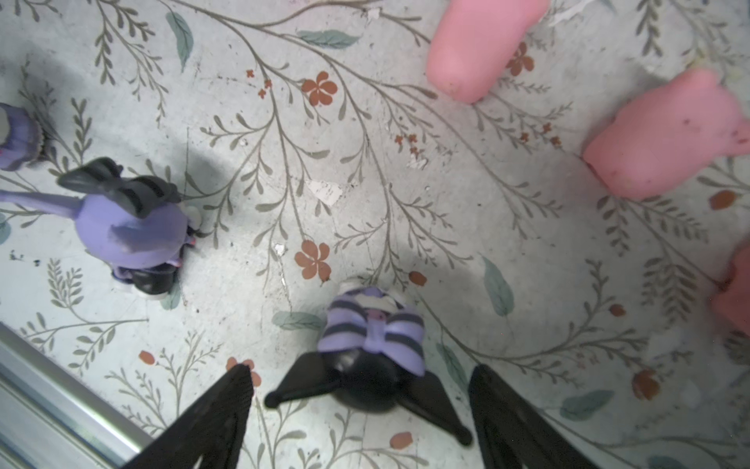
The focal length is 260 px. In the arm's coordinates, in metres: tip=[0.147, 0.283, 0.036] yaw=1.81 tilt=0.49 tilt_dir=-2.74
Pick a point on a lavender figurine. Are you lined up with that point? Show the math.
Lavender figurine: pixel (365, 365)
Where the gripper would land: (363, 345)
Gap right in the image ≈ 0.003 m
Gap up in the image ≈ 0.014 m (as if seen from straight overhead; perspective puts the point's pixel below the landing spot)
Image right, in the arm's axes = (cos(yaw), sin(yaw)) = (cos(1.81), sin(1.81)) = (-0.237, 0.972)
Image up, in the arm's axes = (-sin(yaw), cos(yaw)) = (-0.972, -0.237)
Move = gap right · image right + gap up · image up = 0.003 · (-0.237, 0.972) + 0.014 · (-0.972, -0.237) = (-0.014, 0.000) m
Goal = tip + move = (0.147, 0.283) + (-0.014, 0.000) = (0.133, 0.283) m
Distance to move = √((-0.014)² + 0.000²) = 0.014 m
Lined up (within 0.02 m)? 0.014 < 0.02, so yes
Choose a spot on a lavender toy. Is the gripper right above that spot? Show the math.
Lavender toy: pixel (136, 225)
Where the gripper would land: (363, 345)
Gap right in the image ≈ -0.077 m
Gap up in the image ≈ 0.052 m
Image right, in the arm's axes = (cos(yaw), sin(yaw)) = (cos(1.81), sin(1.81)) = (-0.237, 0.972)
Image up, in the arm's axes = (-sin(yaw), cos(yaw)) = (-0.972, -0.237)
Move = gap right · image right + gap up · image up = -0.077 · (-0.237, 0.972) + 0.052 · (-0.972, -0.237) = (-0.032, -0.087) m
Goal = tip + move = (0.147, 0.283) + (-0.032, -0.087) = (0.115, 0.196) m
Distance to move = √((-0.032)² + (-0.087)²) = 0.093 m
Lined up (within 0.02 m)? 0.093 ≥ 0.02, so no
